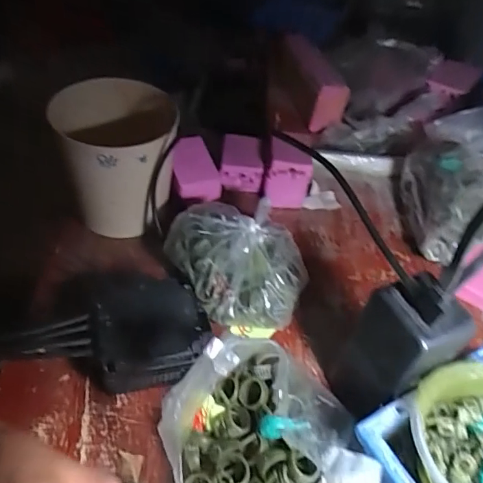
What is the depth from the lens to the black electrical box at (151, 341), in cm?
37.9
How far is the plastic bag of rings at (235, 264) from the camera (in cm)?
43.5
